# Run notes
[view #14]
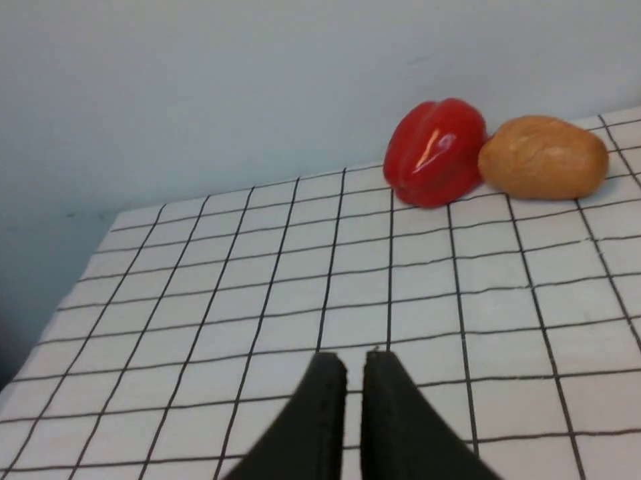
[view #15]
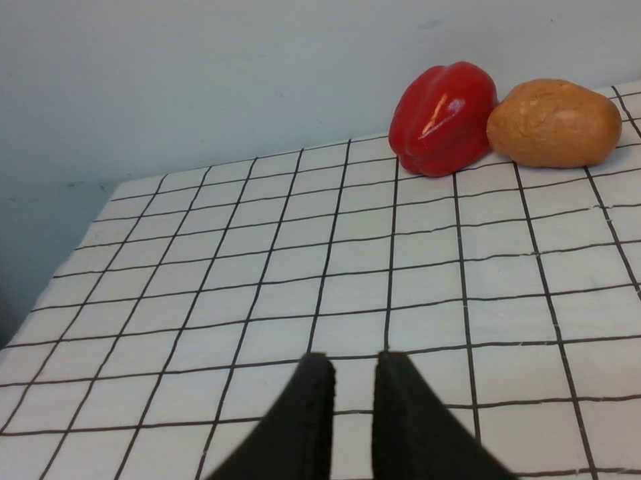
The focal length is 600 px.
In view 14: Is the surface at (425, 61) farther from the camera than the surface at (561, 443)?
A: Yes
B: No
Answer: A
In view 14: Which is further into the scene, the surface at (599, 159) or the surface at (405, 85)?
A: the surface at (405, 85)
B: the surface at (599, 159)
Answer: A
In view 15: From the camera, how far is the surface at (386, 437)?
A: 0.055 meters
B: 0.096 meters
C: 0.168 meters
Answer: B
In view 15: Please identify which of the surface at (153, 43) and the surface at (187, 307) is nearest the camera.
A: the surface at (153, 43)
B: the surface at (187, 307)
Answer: B
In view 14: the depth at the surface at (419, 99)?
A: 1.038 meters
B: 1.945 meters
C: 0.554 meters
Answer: C
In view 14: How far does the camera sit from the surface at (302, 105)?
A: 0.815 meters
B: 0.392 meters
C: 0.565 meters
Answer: C
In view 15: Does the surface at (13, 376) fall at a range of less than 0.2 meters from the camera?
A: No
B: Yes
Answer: A
